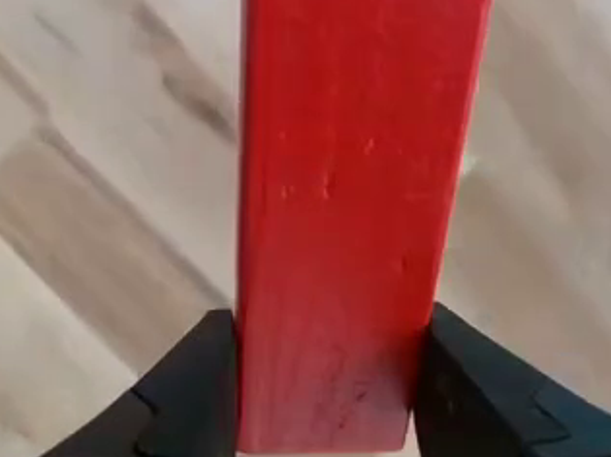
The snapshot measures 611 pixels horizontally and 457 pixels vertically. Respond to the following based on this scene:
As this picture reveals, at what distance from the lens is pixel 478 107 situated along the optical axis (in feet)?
0.658

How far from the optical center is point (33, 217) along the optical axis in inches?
7.96

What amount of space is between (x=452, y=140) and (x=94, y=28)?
147 millimetres

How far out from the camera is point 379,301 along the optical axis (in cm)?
9.0

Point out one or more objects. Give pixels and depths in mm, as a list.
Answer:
- red block (373, 128): 79 mm

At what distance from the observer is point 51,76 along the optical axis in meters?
0.192

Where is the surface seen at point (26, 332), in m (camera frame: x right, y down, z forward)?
(-0.097, 0.036, 0.212)

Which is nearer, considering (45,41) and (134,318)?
(45,41)

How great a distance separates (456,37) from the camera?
2.95 inches

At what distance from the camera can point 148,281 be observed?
0.209 meters

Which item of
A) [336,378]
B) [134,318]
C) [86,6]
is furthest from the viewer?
[134,318]

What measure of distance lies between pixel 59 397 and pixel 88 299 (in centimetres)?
4.0

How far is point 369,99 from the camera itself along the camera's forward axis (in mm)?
77

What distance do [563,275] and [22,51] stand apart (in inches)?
7.44

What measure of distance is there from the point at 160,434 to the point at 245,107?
0.039 m

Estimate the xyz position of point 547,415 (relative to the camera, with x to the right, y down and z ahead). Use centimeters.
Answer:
(2.6, 2.0, 7.0)

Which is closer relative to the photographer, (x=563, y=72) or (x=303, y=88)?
(x=303, y=88)

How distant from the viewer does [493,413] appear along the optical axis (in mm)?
71
